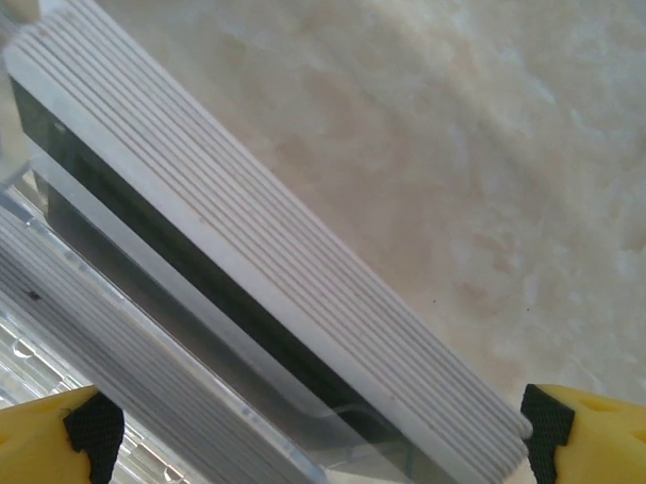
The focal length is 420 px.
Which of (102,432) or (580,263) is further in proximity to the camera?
(580,263)

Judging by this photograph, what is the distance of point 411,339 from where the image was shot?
6.7 cm

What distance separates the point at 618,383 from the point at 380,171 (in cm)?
15.1

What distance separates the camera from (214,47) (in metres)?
0.170

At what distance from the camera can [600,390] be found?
7.59 inches

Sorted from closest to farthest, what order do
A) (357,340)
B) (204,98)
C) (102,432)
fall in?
(357,340) < (102,432) < (204,98)

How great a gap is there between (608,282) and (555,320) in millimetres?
34

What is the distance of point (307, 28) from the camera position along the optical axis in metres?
0.178

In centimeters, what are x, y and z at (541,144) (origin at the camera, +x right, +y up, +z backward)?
(10.2, 4.6, -19.6)

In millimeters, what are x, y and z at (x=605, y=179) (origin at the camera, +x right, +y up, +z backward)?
(136, 30, -201)

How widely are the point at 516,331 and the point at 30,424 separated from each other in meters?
0.180

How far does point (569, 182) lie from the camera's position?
19.7 centimetres

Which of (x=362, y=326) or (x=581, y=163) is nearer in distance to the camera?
(x=362, y=326)

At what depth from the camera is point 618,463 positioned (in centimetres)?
6.4

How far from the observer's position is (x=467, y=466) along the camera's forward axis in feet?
0.219

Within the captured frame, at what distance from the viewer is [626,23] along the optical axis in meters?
0.210

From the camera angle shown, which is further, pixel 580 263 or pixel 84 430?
pixel 580 263

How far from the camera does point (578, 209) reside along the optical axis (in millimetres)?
197

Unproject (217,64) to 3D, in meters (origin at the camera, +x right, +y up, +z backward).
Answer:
(-0.043, 0.072, -0.169)

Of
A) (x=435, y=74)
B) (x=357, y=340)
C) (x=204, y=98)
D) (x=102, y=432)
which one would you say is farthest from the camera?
(x=435, y=74)

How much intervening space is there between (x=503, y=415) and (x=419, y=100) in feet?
0.486

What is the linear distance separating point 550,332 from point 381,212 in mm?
97

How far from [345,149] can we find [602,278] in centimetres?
13.7
